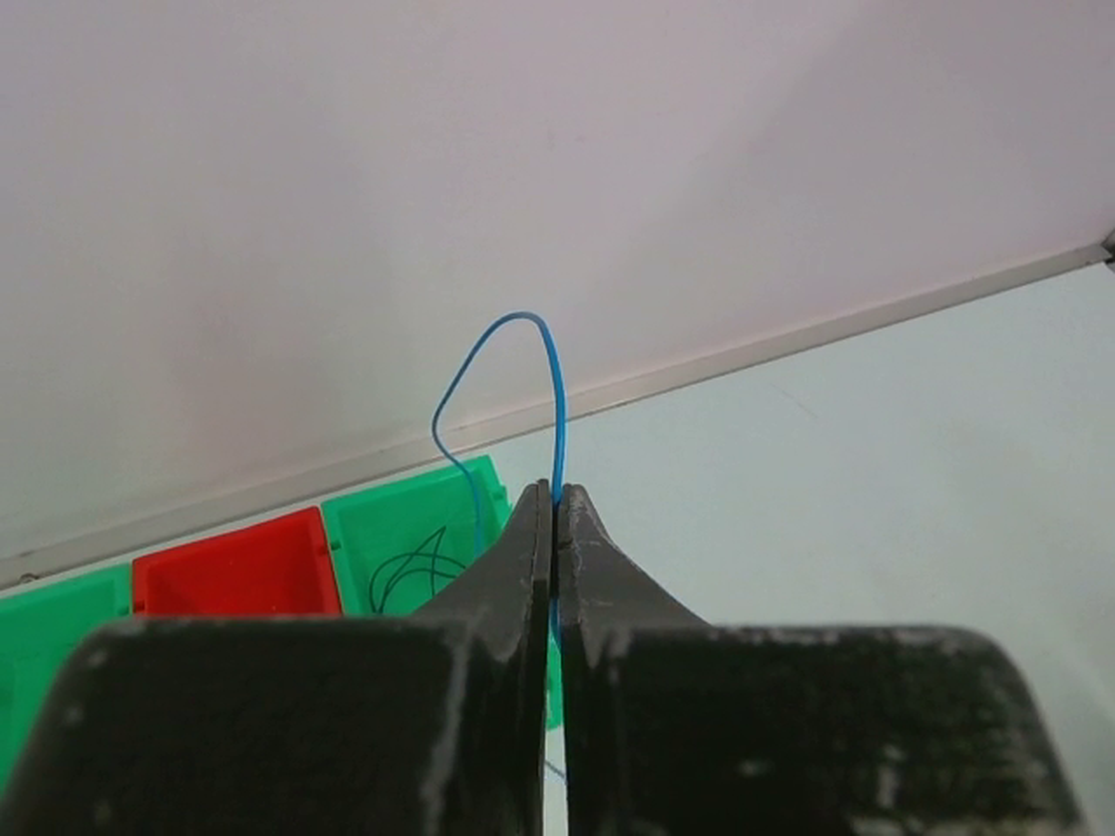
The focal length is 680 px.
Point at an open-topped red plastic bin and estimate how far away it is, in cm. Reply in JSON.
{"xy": [269, 566], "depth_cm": 48.3}
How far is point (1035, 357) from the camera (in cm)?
65.8
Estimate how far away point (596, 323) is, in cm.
55.6
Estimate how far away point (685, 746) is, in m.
0.031
